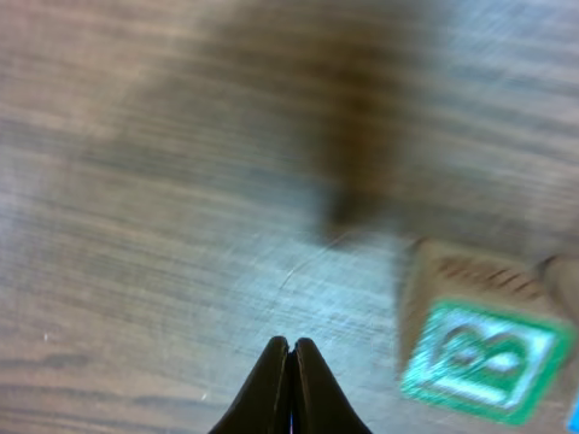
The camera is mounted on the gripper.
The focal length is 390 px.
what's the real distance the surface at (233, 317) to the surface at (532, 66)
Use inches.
Approx. 4.4 in
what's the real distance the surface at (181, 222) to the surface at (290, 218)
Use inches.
Approx. 1.4 in
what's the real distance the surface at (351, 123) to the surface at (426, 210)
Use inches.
Approx. 1.2 in
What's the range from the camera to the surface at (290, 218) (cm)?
Approx. 11.6 cm
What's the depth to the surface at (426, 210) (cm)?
Approx. 10.7 cm
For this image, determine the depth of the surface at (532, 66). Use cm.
Approx. 9.0 cm
